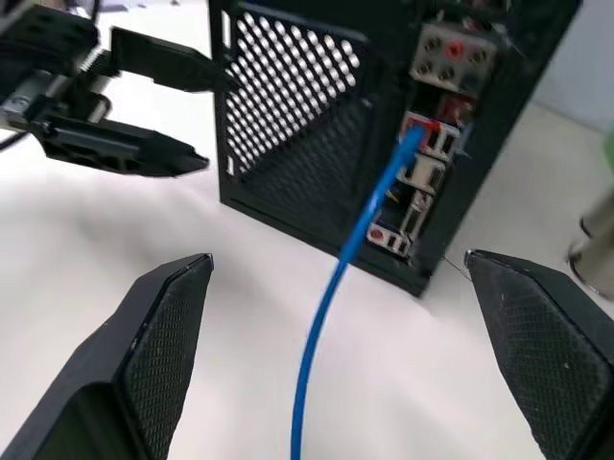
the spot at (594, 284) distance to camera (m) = 0.32
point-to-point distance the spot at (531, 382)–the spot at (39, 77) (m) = 0.23
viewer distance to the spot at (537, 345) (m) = 0.07
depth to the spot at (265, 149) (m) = 0.28
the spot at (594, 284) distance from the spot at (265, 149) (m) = 0.30
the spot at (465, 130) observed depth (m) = 0.20
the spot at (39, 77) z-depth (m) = 0.18
